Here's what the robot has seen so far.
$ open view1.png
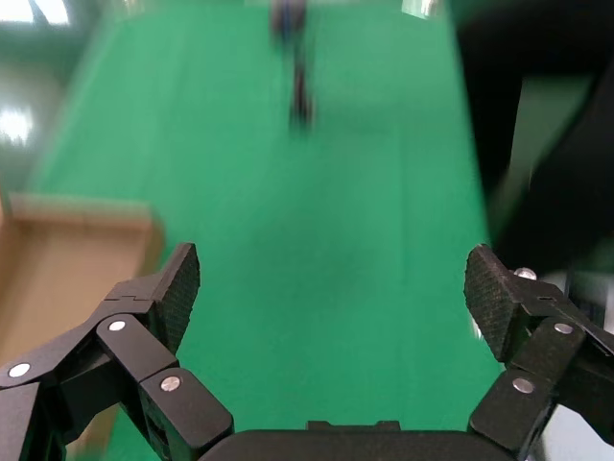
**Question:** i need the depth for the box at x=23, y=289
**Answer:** around 47.9 centimetres

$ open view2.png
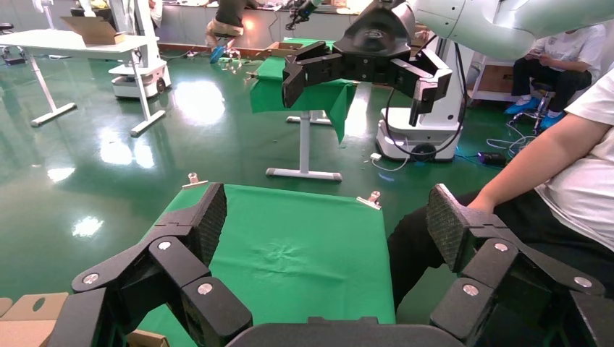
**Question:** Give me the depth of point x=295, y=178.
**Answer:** around 216.1 centimetres

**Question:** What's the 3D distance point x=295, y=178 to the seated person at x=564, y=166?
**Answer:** around 164.4 centimetres

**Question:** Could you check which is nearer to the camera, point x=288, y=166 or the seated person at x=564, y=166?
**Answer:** the seated person at x=564, y=166

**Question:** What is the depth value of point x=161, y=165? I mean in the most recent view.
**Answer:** around 224.0 centimetres

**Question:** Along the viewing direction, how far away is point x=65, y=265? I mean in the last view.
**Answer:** around 149.9 centimetres

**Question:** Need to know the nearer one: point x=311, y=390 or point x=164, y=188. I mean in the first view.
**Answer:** point x=311, y=390

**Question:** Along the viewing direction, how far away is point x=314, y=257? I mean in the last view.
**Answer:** around 76.2 centimetres

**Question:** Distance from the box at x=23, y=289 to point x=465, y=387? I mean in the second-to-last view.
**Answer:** around 50.7 centimetres

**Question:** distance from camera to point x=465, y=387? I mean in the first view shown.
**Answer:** around 43.7 centimetres

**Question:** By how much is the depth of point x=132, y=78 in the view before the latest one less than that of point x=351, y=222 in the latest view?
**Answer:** 24.4 centimetres

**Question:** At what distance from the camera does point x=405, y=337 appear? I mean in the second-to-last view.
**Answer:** around 46.5 centimetres

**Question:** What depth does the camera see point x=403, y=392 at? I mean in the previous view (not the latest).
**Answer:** around 43.6 centimetres

